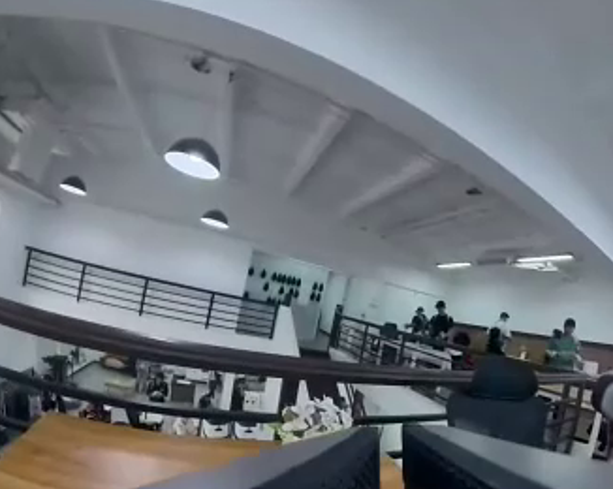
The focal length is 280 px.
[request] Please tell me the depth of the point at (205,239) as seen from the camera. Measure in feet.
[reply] 20.6
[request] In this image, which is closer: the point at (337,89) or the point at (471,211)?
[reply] point at (337,89)
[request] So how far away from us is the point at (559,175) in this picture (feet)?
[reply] 5.1
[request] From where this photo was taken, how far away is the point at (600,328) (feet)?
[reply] 10.4
